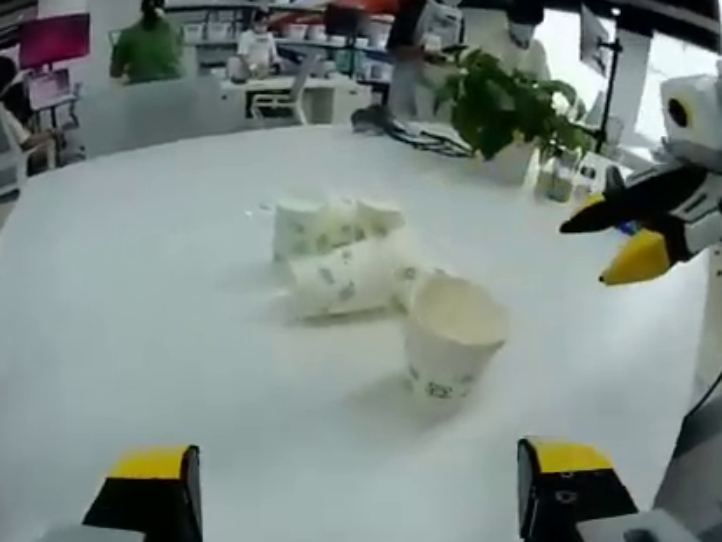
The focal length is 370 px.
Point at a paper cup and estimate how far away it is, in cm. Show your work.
Position in the image: (457, 327)
Edge pixels: (420, 398), (476, 285)
Span in pixels = √((476 − 420)² + (398 − 285)²) = 126 px
True span ≈ 9.3 cm
Distance = focal length × true span ÷ span in pixels = 370 × 9.3 ÷ 126 = 27.3 cm
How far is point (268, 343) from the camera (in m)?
0.323
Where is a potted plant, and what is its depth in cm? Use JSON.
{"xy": [511, 114], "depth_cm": 69.6}
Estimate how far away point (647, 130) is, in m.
3.567
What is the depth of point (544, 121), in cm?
69.7
